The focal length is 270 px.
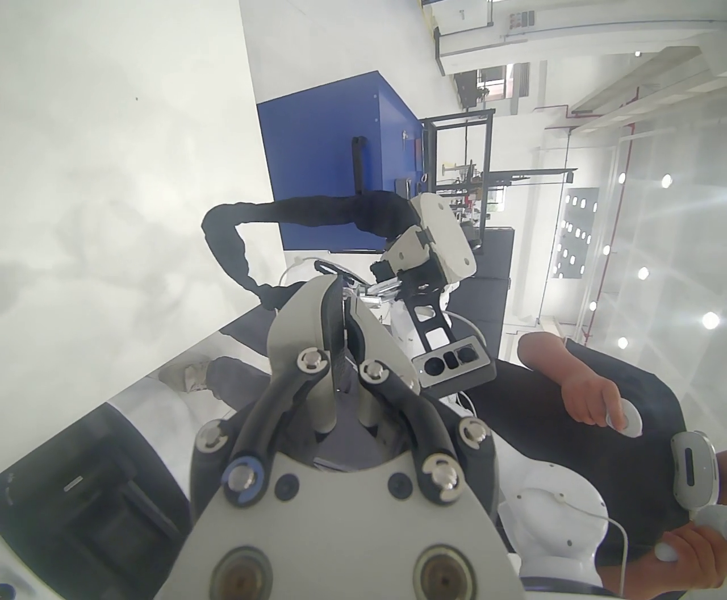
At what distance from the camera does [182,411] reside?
2.413 ft

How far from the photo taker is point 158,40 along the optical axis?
325 millimetres

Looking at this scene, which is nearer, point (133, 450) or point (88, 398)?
point (88, 398)

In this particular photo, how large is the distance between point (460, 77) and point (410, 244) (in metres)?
7.828

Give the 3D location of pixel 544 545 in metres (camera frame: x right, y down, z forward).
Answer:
(0.237, 0.303, 0.306)

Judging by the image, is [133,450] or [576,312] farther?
[576,312]

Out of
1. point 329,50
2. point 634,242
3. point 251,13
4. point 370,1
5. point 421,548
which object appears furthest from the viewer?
point 634,242

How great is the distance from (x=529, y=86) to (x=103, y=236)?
7875 millimetres

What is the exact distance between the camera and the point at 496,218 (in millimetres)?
5861

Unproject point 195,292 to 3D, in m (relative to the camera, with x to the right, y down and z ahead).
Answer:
(-0.245, -0.011, 0.418)

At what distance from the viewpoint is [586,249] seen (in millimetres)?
5845

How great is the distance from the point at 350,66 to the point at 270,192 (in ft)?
7.656

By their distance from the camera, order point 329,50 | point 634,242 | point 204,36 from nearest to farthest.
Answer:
point 204,36, point 329,50, point 634,242

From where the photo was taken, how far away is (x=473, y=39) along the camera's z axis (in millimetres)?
4733

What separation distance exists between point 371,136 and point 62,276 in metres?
0.627

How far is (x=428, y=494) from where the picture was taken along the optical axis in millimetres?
57

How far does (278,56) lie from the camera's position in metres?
1.416

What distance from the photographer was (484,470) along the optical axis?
0.213 feet

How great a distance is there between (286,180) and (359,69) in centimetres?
233.4

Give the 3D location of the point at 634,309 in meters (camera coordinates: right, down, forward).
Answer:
(5.950, 0.196, 5.372)

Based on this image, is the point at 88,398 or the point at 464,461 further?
the point at 88,398

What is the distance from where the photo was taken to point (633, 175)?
5.365 metres

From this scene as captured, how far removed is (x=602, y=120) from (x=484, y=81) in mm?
2604
